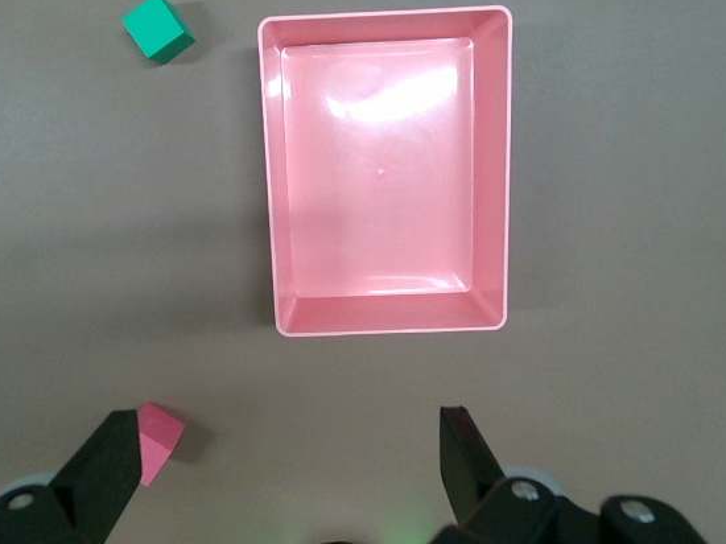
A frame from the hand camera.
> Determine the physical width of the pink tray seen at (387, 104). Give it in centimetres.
24.4 cm.
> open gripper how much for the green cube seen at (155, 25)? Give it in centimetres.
5.3 cm.
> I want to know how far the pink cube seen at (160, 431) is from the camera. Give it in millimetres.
633 mm.
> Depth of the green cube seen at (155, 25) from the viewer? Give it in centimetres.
53.2 cm.
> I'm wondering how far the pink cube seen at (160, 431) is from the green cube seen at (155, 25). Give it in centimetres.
47.6 cm.
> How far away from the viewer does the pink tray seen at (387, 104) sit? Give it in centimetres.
58.5 cm.
